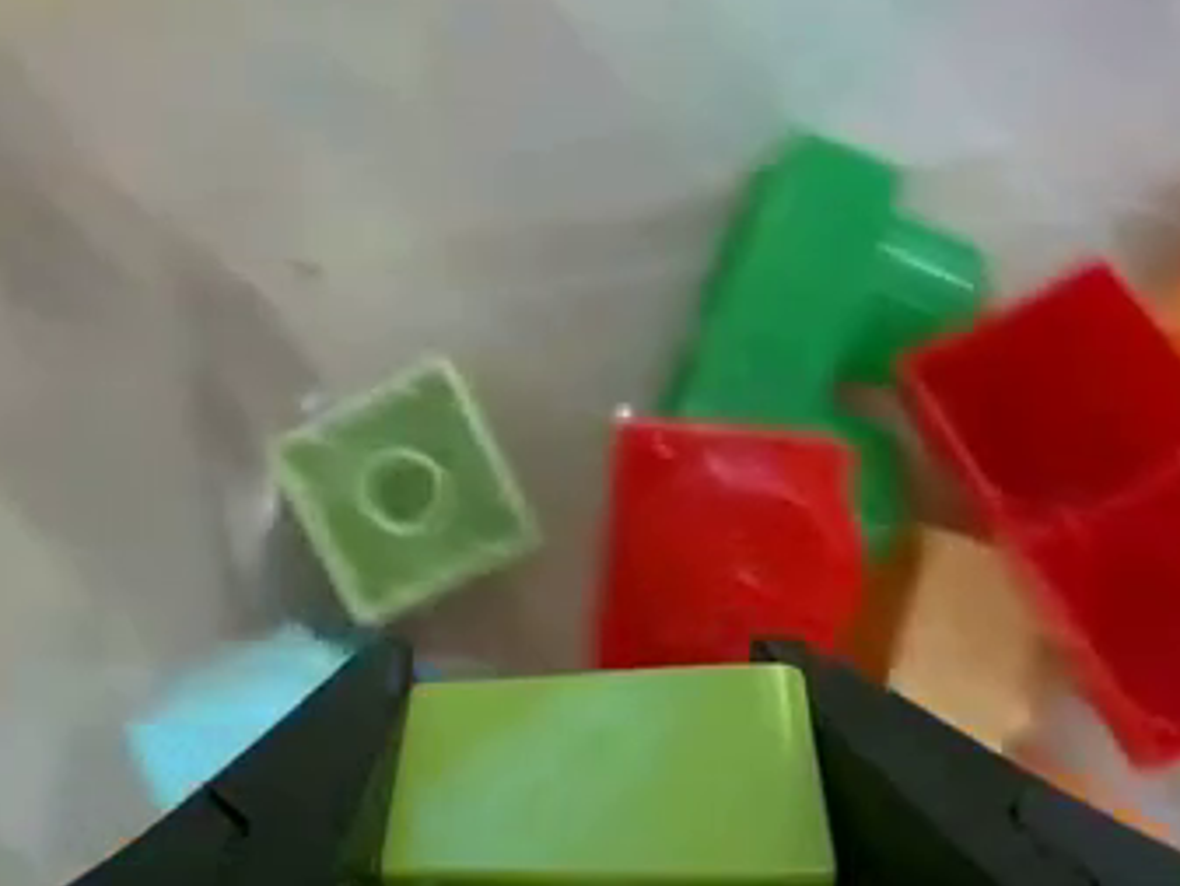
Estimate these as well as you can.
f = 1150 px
1. Assuming x increases rightward, does the lime-green block near 400,485 have a larger x-coordinate than the image's centre pixel?
[A] no
[B] yes
A
2. If the lime-green block near 400,485 tows the lime green block near 611,842 behind it, which way is the pair heading in the image, right or left?
[A] left
[B] right
A
